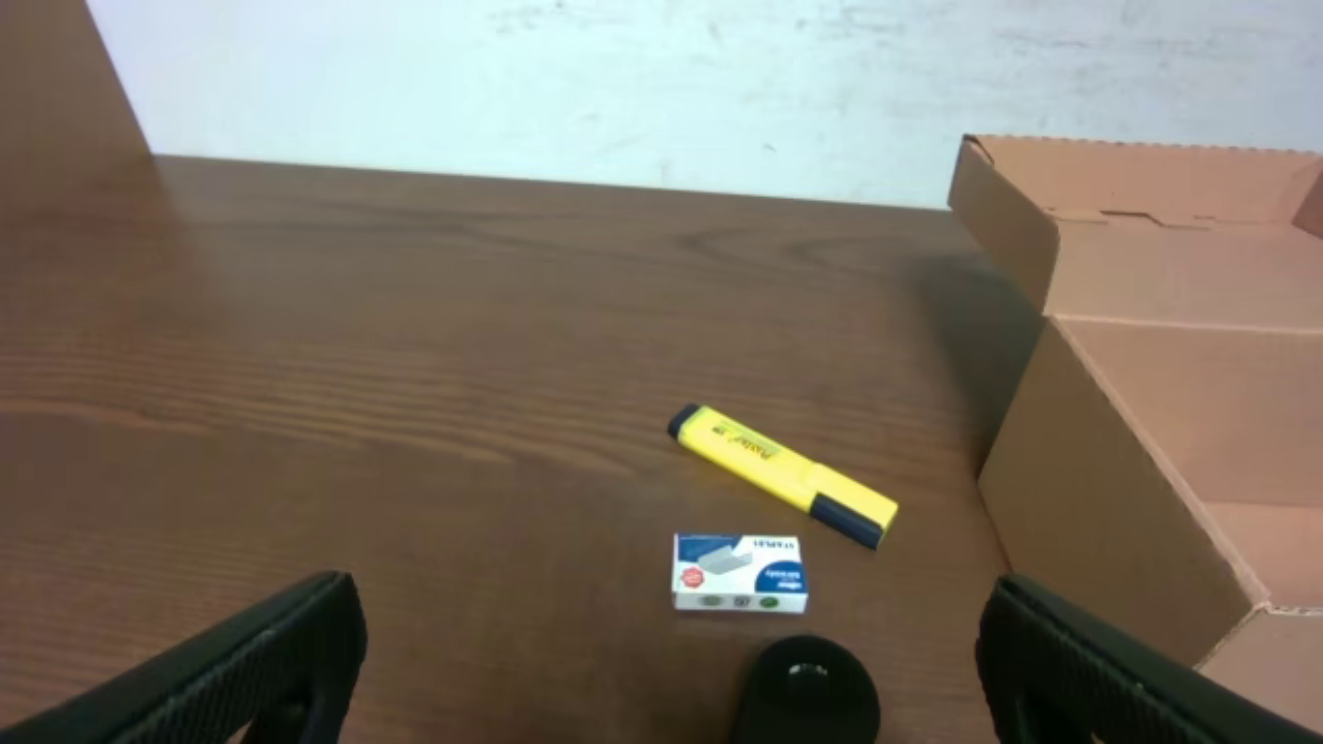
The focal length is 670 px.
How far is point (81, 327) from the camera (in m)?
0.413
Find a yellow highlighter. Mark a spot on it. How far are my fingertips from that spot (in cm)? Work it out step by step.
Where the fingertips would meet: pixel (660, 610), depth ≈ 9.5 cm
Yellow highlighter: pixel (819, 492), depth ≈ 30.6 cm
Ahead = object depth - fingertip depth = 30.6 - 9.5 = 21.1 cm
Right of the fingertips ≈ 7.0 cm
Down from the fingertips ≈ 2.1 cm
Distance = sqrt(ahead^2 + right^2 + down^2) = sqrt(21.1^2 + 7.0^2 + 2.1^2) = 22.3 cm
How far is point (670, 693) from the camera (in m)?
0.244
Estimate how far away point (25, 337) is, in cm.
40.1
